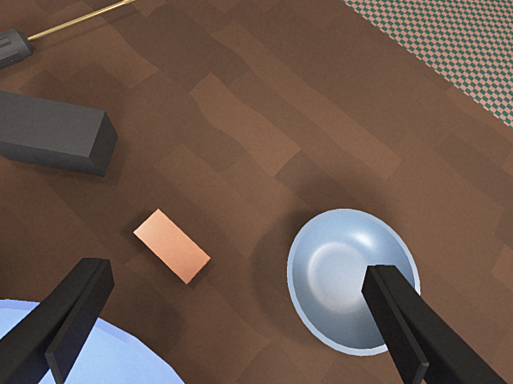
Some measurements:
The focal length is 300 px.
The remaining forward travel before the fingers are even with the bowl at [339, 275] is 60 mm.
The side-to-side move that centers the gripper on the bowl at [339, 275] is 62 mm right.
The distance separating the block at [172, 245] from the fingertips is 73 mm.
